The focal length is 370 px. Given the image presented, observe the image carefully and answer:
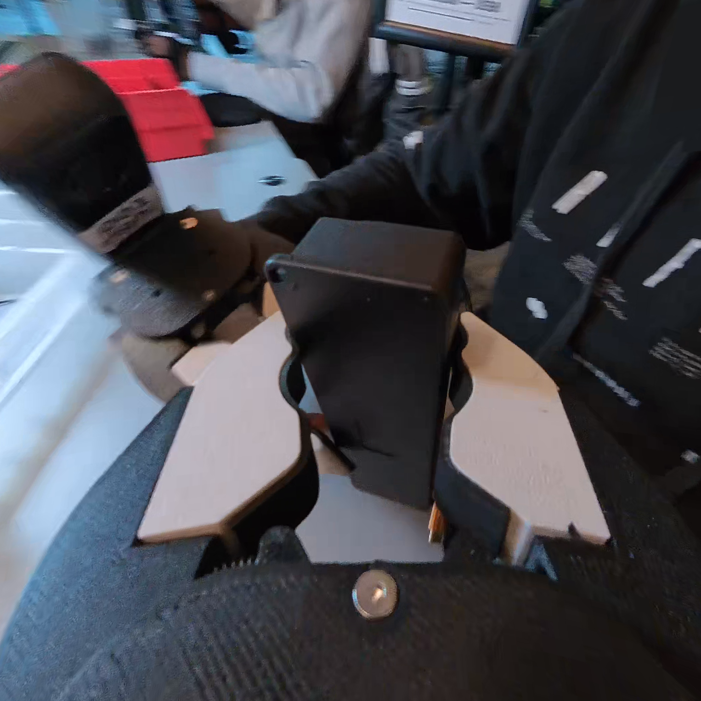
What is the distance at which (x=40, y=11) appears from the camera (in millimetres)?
2171

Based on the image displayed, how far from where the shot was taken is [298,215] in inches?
12.11

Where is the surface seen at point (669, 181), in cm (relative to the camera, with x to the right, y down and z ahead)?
(18.6, -9.9, 20.0)

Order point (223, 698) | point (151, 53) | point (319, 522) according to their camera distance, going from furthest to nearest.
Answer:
point (151, 53)
point (319, 522)
point (223, 698)

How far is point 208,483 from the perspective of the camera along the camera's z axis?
7.1cm

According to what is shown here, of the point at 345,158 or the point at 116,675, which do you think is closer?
the point at 116,675

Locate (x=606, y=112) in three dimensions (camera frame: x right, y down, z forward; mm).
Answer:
(177, -165, 239)

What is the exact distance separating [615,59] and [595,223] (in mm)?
111

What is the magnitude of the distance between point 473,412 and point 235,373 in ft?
0.198

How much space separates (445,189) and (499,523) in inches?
13.86

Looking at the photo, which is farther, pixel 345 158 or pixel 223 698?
pixel 345 158

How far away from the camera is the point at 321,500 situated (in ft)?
0.852

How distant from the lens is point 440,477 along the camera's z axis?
0.077 meters

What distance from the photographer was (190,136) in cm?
62.5

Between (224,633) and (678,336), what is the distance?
0.830 feet

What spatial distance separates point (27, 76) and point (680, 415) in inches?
12.31

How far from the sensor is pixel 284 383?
9.5 cm

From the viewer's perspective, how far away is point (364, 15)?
759 millimetres

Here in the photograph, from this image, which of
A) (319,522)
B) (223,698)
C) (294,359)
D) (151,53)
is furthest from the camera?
(151,53)

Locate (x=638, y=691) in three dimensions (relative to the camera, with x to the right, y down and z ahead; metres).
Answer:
(0.033, 0.039, 0.041)

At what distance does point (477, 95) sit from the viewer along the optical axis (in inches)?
12.44

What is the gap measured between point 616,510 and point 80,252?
16.83 inches
